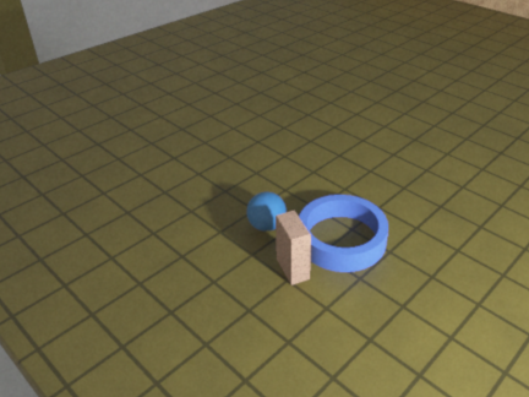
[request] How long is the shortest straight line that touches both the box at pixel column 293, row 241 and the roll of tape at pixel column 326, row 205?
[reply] ~0.9 centimetres
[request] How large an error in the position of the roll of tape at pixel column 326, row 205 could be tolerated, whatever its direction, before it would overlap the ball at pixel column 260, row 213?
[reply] ~1.6 centimetres
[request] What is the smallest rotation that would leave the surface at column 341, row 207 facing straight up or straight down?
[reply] ~90°
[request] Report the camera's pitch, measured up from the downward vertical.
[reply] ~51°
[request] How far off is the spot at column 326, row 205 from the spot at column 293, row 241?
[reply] ~11.3 centimetres
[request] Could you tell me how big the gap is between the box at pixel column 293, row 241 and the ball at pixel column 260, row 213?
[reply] ~3.1 centimetres
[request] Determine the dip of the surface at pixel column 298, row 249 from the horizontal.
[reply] ~90°
